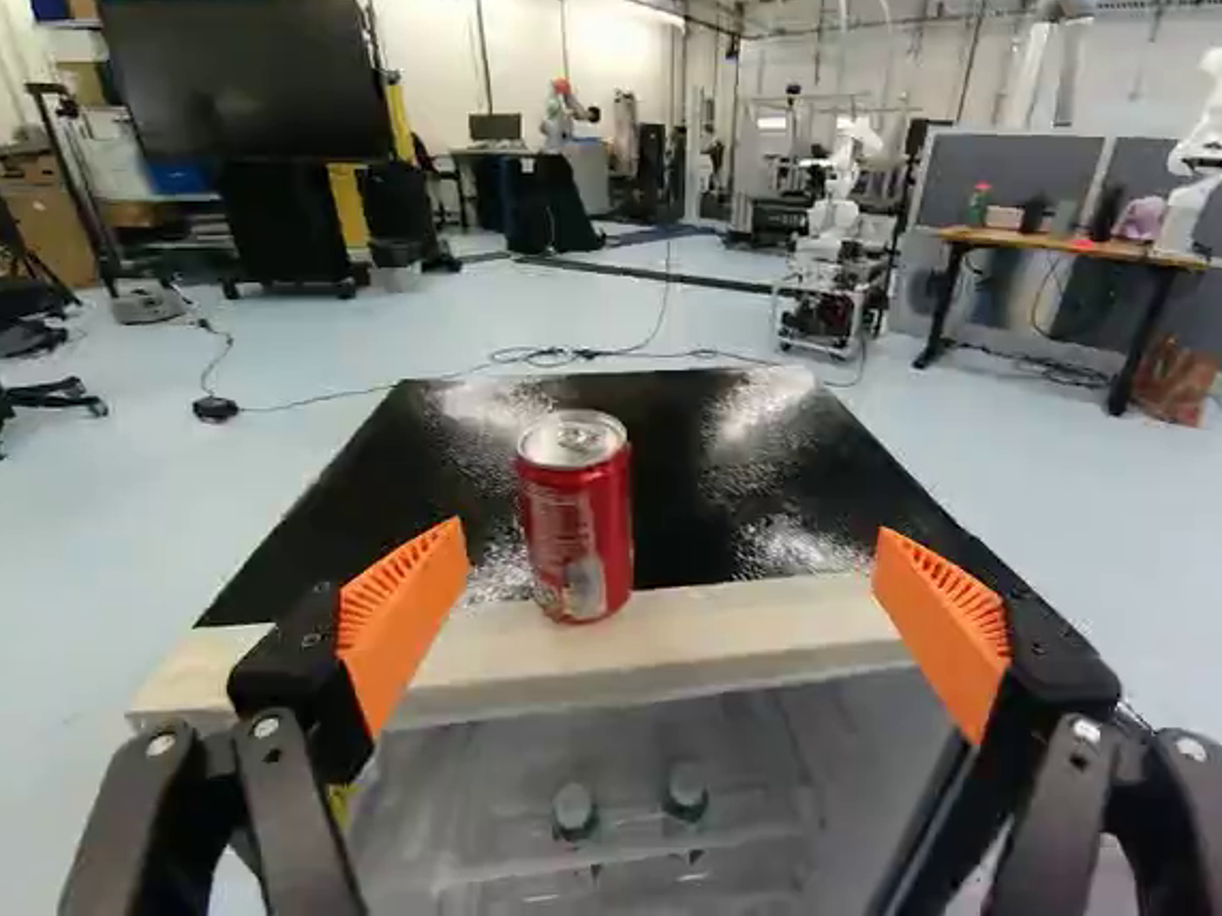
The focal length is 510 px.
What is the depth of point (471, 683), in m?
0.254
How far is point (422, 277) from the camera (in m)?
4.434
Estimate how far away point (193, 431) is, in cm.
200.6
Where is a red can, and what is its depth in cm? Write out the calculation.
Location: (576, 523)
Edge pixels: (520, 517), (629, 514)
Span in the image = √((629 − 520)² + (517 − 514)²) = 109 px
Physical span ≈ 5.5 cm
Depth = focal length × physical span ÷ span in the image = 510 × 5.5 ÷ 109 = 25.7 cm
